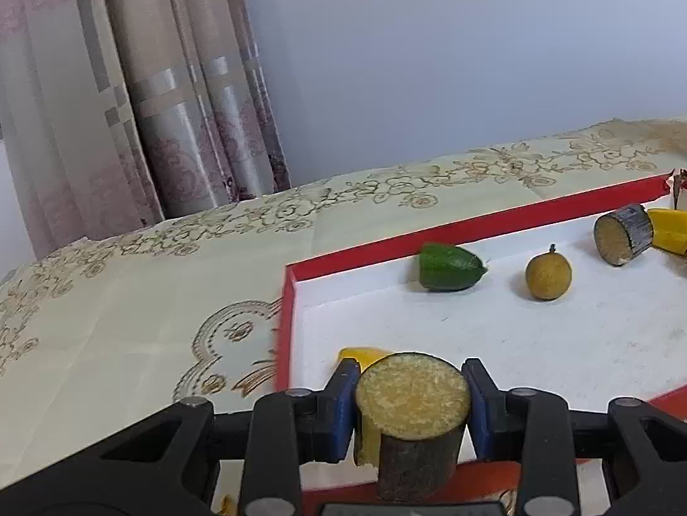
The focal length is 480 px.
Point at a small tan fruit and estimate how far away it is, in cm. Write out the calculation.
Position in the image: (550, 273)
Edges: (529, 289), (568, 261)
Span in pixels = √((568 − 529)² + (289 − 261)²) = 48 px
Real span ≈ 3.0 cm
Distance = focal length × real span ÷ span in pixels = 480 × 3.0 ÷ 48 = 30.0 cm
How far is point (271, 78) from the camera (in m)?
1.170
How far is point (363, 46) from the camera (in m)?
1.080
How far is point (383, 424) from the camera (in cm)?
11.2
